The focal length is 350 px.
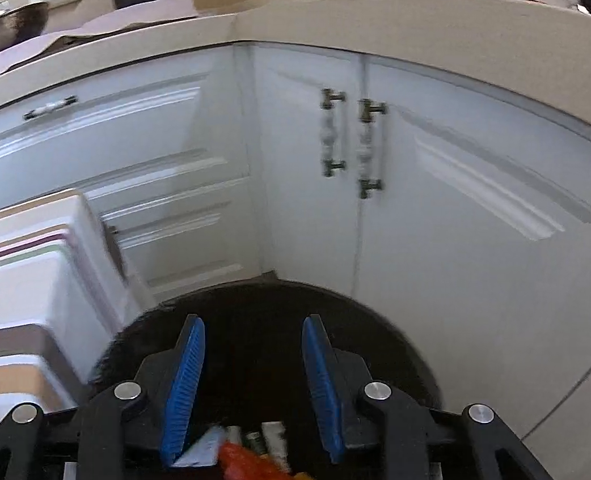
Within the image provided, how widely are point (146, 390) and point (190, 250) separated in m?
0.820

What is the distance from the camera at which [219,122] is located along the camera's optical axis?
712mm

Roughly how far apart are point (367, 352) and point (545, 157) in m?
0.213

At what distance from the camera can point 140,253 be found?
2.624 feet

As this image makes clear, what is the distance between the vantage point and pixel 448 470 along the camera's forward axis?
0.214 ft

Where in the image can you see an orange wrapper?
(253, 474)

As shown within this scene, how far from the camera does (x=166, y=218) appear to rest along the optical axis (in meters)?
0.783

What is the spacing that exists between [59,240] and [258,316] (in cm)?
20.8

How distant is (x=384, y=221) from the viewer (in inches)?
16.46

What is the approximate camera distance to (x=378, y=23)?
10.45 inches

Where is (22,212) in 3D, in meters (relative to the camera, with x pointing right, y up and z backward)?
(-0.334, 0.034, -0.334)

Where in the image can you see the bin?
[265,440]

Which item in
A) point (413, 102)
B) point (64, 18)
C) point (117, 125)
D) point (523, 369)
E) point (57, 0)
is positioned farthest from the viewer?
point (64, 18)

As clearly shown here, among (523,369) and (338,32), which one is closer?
(523,369)

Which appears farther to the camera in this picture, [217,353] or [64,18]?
[64,18]

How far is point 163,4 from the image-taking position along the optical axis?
63.7 centimetres

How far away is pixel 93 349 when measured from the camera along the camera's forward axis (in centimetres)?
26.9

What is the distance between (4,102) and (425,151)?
2.357 ft

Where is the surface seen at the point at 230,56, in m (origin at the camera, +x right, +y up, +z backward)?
(-0.125, 0.378, -0.639)
